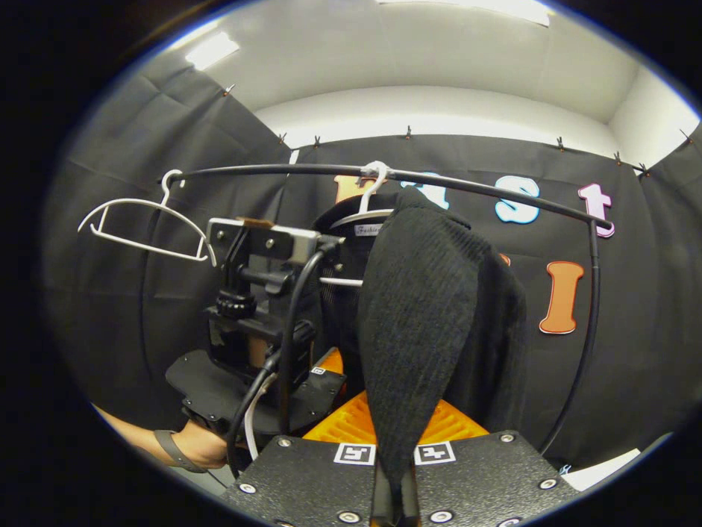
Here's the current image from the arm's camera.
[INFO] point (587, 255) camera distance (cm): 60.5
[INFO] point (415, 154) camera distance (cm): 105.3
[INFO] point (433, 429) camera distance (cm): 7.5
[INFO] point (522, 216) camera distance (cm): 77.5
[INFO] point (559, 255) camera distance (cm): 66.7
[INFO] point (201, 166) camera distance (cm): 78.9
